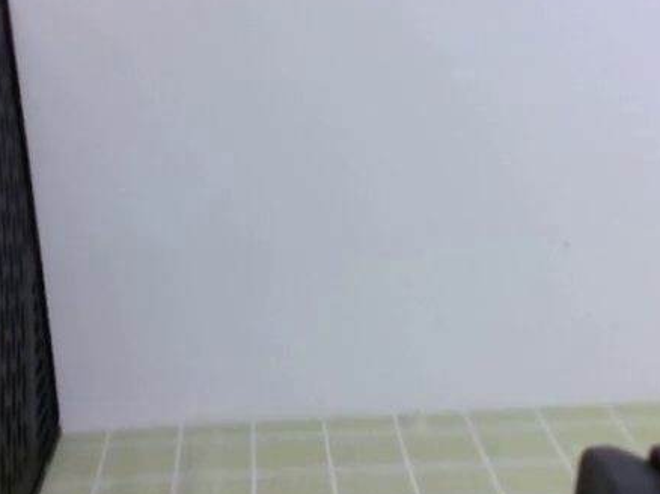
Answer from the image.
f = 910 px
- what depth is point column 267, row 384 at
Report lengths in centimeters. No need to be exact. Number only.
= 55
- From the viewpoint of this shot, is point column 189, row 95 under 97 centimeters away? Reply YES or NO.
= YES
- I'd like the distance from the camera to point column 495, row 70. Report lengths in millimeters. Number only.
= 508
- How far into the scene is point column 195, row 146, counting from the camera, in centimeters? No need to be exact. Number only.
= 50
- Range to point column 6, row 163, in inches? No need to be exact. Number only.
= 18
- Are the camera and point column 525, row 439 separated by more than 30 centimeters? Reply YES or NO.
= YES
